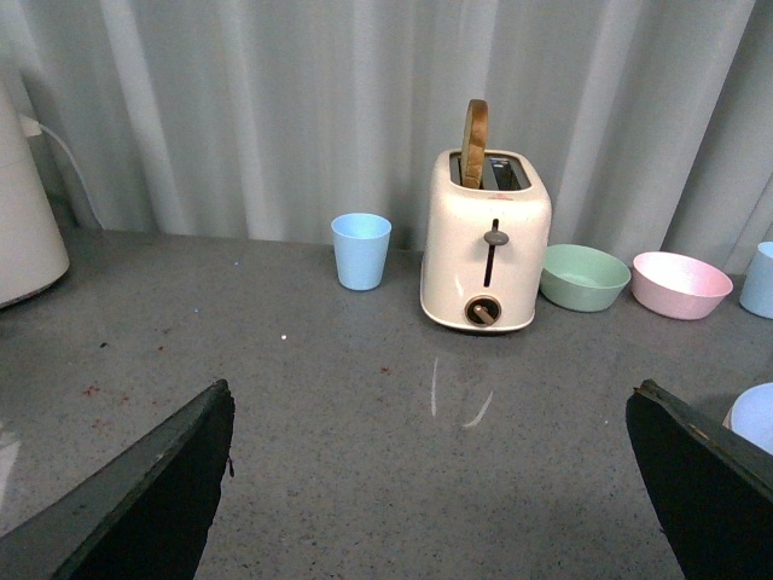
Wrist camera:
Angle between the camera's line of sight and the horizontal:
30°
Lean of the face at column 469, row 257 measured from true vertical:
3°
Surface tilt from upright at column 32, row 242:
3°
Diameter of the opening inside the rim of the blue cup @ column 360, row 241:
7.4 cm
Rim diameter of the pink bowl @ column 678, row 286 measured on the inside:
12.0 cm
